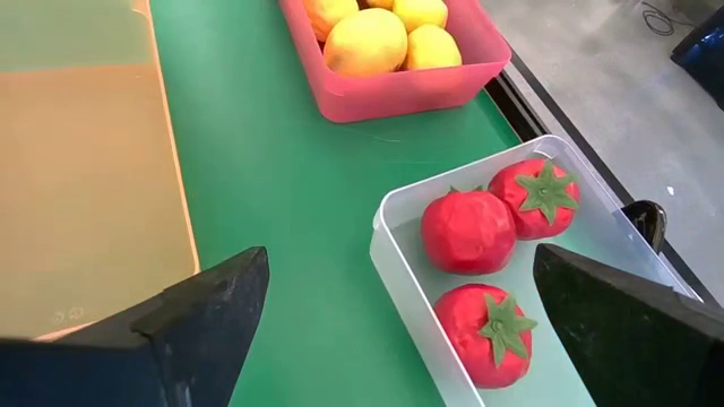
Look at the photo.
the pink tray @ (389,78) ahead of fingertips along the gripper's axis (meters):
0.22
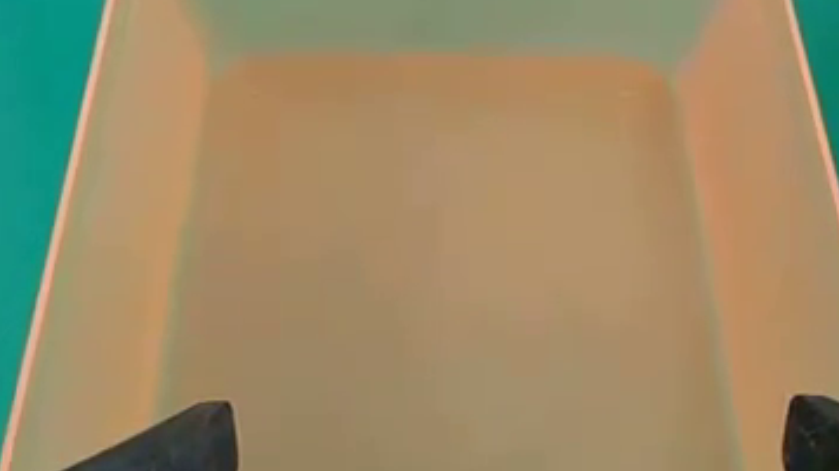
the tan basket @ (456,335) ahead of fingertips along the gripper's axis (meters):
0.13
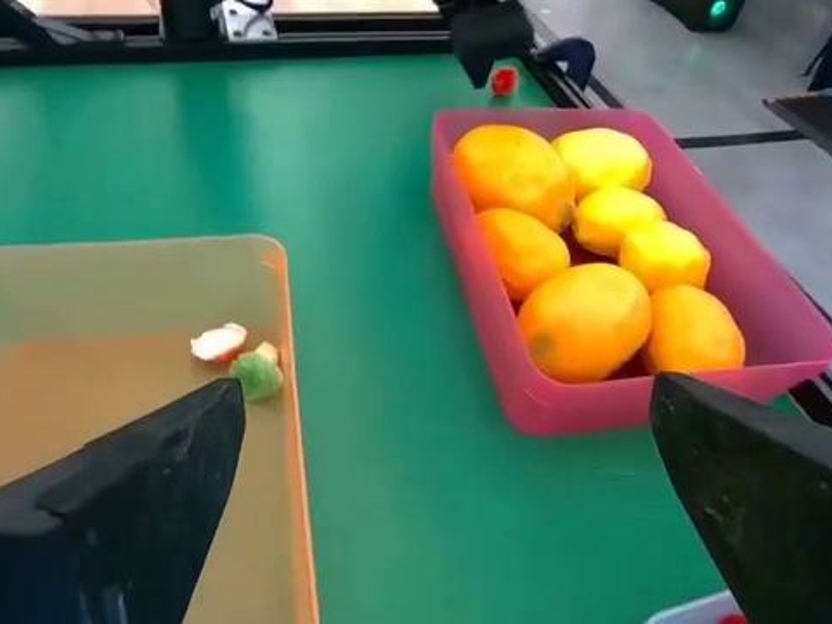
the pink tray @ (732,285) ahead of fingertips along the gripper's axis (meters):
0.26
